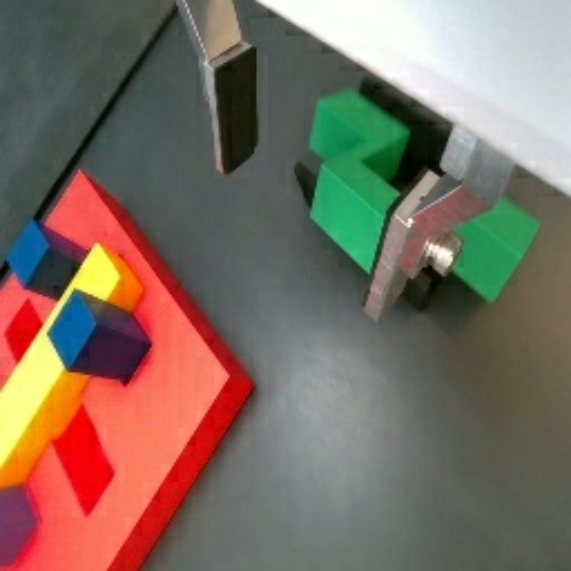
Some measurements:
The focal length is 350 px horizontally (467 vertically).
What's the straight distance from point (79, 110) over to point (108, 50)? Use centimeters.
6.4
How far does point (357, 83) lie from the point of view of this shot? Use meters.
0.329
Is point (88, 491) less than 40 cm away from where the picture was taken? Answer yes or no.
Yes
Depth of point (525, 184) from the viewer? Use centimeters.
26.5
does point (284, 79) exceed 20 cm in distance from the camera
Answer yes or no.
Yes
